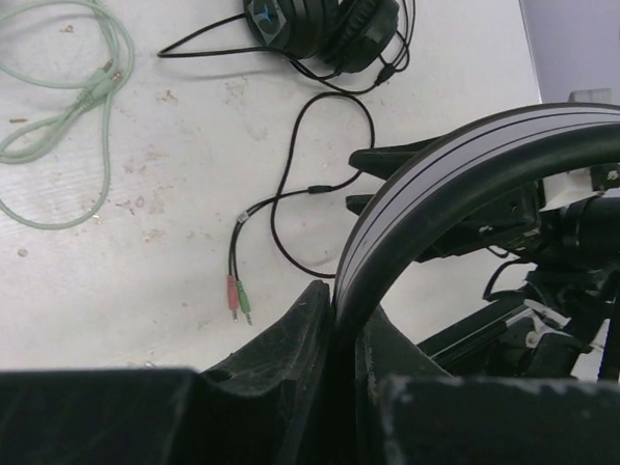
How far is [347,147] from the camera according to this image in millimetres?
545

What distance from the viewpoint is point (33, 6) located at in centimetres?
41.1

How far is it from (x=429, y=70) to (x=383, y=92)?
0.09 meters

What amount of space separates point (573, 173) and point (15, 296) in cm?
43.9

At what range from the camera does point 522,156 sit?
0.08 metres

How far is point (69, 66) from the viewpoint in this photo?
42.0 centimetres

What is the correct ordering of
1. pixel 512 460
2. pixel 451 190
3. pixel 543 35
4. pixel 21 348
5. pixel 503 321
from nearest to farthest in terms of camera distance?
pixel 512 460, pixel 451 190, pixel 21 348, pixel 503 321, pixel 543 35

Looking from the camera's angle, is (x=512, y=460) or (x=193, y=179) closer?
(x=512, y=460)

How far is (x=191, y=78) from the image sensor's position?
46.7 centimetres

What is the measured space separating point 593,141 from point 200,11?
0.47m

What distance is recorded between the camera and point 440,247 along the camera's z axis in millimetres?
328

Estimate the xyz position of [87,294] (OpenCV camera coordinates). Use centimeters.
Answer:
(-19.5, 5.5, 41.9)

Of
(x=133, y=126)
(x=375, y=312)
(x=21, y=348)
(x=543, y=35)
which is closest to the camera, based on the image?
(x=375, y=312)

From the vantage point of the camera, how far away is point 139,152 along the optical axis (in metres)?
0.44

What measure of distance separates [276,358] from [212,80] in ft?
1.45

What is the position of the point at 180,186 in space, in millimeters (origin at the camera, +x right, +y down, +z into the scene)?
(-125, -45, 458)

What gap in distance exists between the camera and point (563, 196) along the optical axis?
0.28 m

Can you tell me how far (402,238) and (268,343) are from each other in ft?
0.11

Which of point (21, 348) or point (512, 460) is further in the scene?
point (21, 348)

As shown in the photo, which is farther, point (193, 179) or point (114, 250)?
point (193, 179)

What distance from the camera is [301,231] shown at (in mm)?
513

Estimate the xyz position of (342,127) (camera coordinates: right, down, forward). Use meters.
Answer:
(0.040, -0.127, 0.542)

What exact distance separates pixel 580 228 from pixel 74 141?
429 mm
